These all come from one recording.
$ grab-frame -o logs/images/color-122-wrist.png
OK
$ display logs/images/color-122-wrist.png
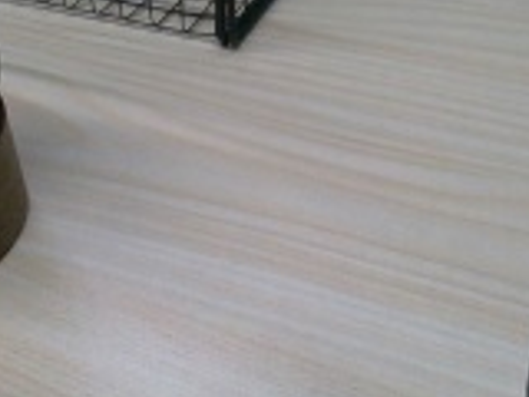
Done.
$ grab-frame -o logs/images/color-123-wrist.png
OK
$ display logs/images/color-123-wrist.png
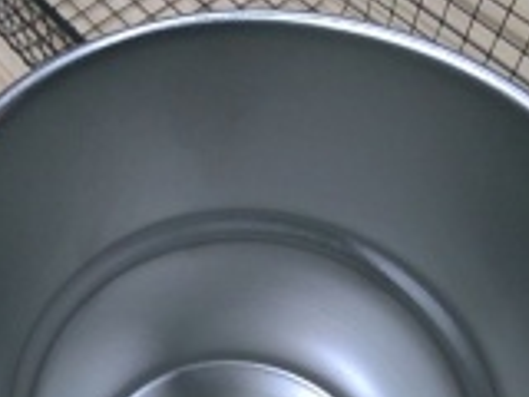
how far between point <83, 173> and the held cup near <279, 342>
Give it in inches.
2.3
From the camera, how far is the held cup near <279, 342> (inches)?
5.4
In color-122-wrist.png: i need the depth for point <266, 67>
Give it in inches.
10.3
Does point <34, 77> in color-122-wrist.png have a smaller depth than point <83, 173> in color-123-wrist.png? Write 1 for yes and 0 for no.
0
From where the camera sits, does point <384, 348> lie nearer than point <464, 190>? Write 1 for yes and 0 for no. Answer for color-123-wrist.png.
0
